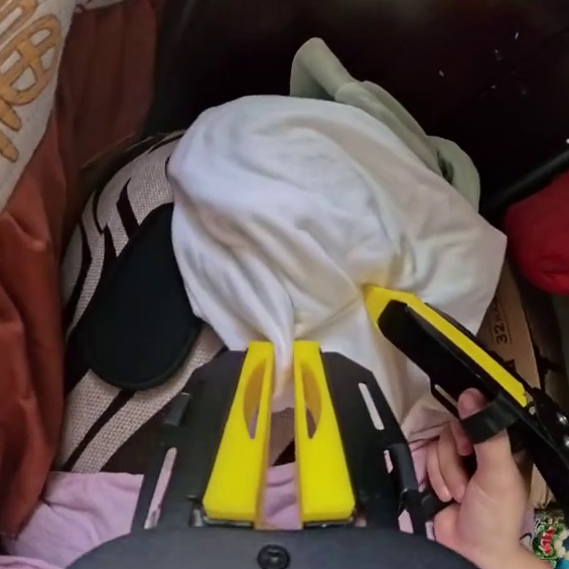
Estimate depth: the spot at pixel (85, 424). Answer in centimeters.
14.8 centimeters
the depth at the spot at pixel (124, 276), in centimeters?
19.5 centimeters
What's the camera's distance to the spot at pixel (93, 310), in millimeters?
181 millimeters
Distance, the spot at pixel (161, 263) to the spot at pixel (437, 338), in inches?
7.3 inches
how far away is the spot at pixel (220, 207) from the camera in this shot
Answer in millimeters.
156 millimeters
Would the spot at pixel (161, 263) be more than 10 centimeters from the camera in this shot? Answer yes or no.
yes
